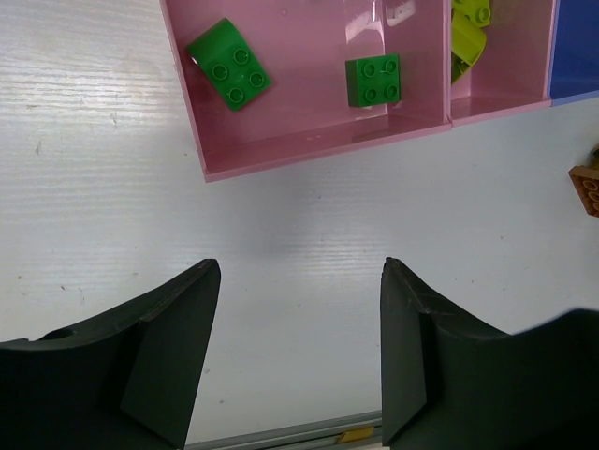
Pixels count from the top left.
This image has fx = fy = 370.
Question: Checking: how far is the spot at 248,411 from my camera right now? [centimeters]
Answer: 34.9 cm

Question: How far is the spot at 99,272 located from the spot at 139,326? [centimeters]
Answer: 21.4 cm

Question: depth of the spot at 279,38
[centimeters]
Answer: 24.5 cm

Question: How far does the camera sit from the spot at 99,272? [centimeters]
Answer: 26.8 cm

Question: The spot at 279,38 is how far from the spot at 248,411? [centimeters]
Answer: 32.0 cm

